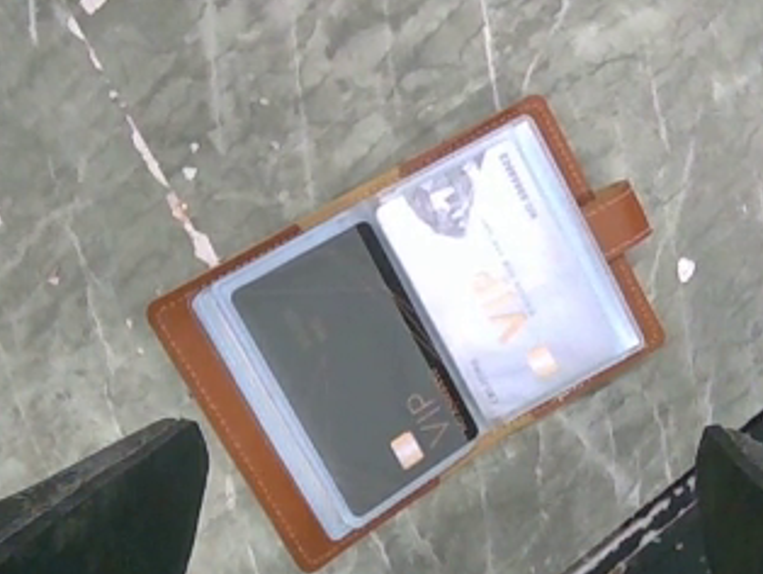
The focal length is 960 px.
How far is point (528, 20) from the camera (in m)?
0.37
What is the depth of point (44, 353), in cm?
28.7
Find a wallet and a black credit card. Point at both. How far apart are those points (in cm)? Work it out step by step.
Wallet: pixel (458, 297), depth ≈ 33.5 cm
Black credit card: pixel (329, 317), depth ≈ 31.4 cm
Gap in the image plane ≈ 4.2 cm
Depth gap = 33.5 − 31.4 = 2.1 cm
Straight-line distance = √(gap in the image plane² + depth gap²) = √(4.2² + 2.1²) = 4.7 cm
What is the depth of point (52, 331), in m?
0.29
